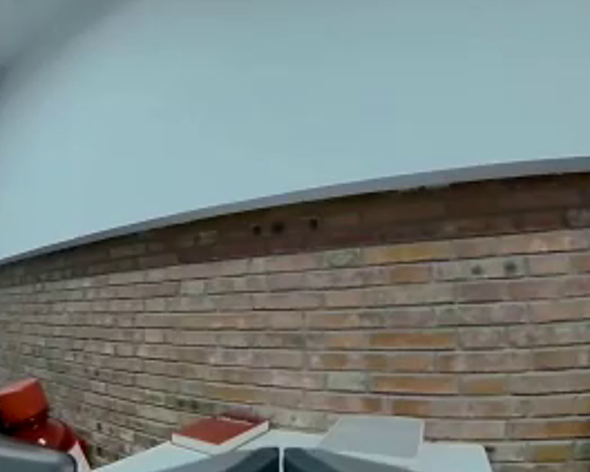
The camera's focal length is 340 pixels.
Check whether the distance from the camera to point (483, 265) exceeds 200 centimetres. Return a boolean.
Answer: false
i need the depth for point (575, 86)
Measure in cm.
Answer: approx. 64.0 centimetres
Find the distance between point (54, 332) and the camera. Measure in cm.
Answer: approx. 137.6 centimetres
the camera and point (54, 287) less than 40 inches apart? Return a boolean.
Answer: false
